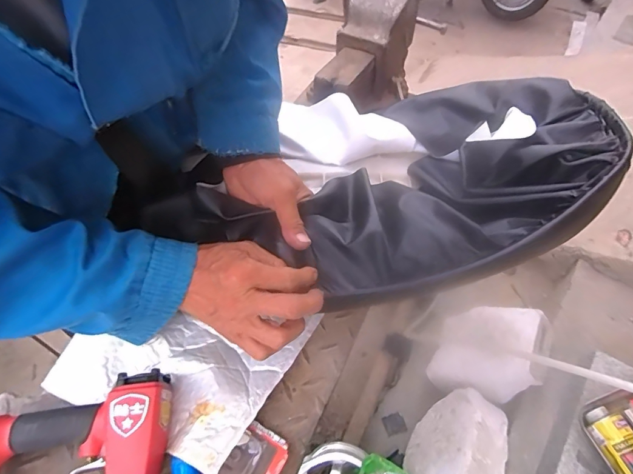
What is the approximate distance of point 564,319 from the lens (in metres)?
0.942

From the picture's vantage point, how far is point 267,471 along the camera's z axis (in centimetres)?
37.7

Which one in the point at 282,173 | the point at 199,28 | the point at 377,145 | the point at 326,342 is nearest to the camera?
the point at 199,28

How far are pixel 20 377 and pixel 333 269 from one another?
1277 mm

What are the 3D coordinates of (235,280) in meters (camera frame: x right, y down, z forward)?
(-0.071, 0.039, 0.357)

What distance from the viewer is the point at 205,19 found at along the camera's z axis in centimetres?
27.2

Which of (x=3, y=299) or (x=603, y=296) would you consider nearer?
(x=3, y=299)

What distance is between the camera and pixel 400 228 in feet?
1.433

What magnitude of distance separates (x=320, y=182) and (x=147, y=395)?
31.9 cm

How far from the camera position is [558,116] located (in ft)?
1.494

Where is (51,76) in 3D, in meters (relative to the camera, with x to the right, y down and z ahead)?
(-0.141, -0.086, 0.221)

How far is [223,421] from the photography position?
0.382m

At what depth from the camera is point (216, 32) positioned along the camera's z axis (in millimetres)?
290

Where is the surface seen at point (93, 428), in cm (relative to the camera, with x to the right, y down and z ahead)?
(-20.6, 17.8, 38.3)

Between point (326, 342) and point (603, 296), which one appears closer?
point (326, 342)

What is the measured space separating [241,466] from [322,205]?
0.905 feet

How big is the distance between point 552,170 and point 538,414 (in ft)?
2.079

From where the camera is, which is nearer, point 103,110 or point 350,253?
point 103,110

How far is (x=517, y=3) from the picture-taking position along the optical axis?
210.4 cm

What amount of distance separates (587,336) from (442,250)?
723 mm

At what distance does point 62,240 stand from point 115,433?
18.2 centimetres

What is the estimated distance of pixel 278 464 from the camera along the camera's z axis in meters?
0.379

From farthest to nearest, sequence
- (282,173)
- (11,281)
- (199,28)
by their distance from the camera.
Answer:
(282,173)
(11,281)
(199,28)
